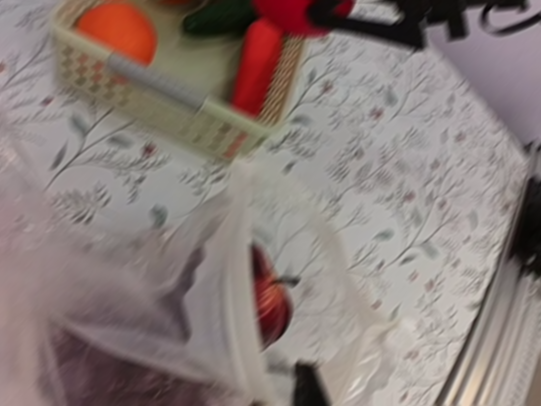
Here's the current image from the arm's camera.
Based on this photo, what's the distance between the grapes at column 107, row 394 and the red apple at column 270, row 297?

5.8 inches

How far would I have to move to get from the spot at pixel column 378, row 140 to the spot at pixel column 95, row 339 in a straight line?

14.9 inches

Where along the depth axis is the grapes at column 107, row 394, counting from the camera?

10.3 inches

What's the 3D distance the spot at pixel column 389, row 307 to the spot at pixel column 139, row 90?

12.1 inches

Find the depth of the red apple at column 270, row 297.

8.7 inches

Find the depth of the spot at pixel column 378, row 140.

19.5 inches

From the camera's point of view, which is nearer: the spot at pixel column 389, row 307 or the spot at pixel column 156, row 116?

the spot at pixel column 156, row 116

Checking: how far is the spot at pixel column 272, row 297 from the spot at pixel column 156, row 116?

8.0 inches

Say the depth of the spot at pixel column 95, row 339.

10.8 inches

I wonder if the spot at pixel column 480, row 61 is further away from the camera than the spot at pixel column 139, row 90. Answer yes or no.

yes

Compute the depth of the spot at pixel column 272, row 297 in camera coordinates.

8.8 inches

